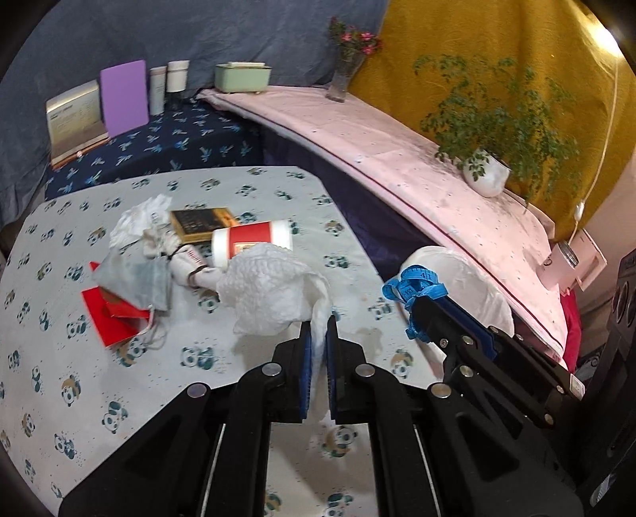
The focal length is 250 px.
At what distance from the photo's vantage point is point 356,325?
27.8 centimetres

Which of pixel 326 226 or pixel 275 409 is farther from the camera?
pixel 326 226

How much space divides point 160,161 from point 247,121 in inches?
12.78

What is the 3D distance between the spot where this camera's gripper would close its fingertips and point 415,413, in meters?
0.076

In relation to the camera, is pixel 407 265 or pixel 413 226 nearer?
pixel 407 265

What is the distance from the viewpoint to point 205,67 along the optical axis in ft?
2.148

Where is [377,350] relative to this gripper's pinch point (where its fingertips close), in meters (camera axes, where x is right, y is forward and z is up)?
(0.068, 0.132, -0.071)

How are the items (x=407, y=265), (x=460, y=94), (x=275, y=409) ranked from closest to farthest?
(x=275, y=409) → (x=407, y=265) → (x=460, y=94)

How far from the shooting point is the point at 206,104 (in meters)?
0.752

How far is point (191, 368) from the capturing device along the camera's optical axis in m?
0.198

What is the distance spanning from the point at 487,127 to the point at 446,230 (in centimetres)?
49.5

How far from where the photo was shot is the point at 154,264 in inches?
9.13

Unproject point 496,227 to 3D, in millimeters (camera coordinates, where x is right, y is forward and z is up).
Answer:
(483, 533, 83)

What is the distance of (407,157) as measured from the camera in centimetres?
64.0

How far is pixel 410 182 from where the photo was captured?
1.638 feet

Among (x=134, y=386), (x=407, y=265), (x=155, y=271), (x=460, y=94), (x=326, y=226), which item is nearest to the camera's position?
(x=134, y=386)

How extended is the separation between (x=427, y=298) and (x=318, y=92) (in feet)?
3.872

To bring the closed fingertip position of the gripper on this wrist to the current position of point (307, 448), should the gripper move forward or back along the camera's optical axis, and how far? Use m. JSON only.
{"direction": "forward", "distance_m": 0.046}

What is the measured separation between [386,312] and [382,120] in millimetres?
925

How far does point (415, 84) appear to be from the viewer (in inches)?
32.24

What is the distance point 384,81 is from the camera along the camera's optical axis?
908 millimetres

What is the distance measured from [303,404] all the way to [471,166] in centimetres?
81.6

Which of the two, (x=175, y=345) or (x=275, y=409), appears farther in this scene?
(x=175, y=345)

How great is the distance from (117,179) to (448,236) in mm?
755

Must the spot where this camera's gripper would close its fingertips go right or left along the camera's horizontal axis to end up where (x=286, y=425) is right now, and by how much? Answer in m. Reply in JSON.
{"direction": "left", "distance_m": 0.031}

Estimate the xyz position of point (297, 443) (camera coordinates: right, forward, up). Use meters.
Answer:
(-0.019, 0.178, -0.171)

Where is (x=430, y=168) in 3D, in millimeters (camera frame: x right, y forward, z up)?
(335, 644, 268)
